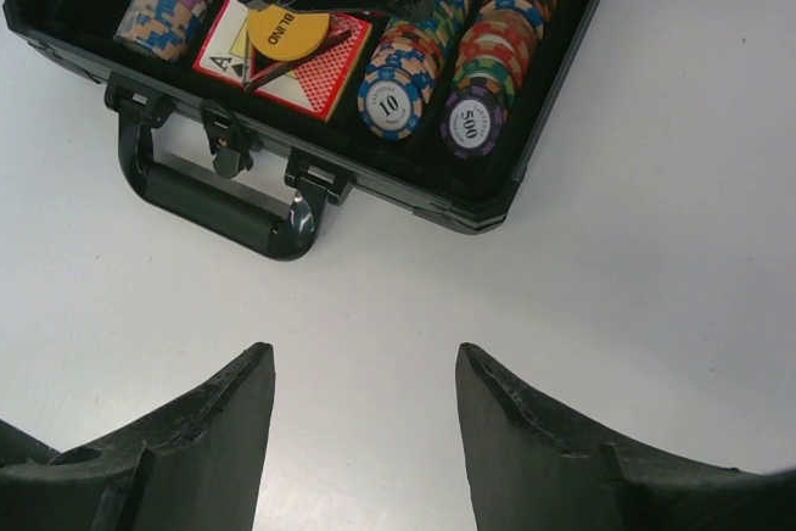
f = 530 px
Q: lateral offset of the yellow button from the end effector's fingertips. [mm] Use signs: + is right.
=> -46
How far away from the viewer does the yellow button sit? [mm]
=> 295
